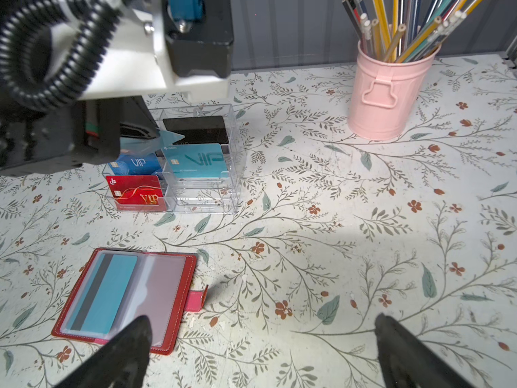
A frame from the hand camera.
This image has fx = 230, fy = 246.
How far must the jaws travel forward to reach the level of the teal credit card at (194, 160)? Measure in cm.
~25.0 cm
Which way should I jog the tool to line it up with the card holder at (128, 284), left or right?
left
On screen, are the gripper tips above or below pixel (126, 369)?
above
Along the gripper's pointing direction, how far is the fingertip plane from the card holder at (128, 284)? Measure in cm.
~15.0 cm
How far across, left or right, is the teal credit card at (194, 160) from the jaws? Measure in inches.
left by 3.8 in
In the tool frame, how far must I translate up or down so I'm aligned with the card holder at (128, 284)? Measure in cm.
down by 13.2 cm
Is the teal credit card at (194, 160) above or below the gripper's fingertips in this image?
above
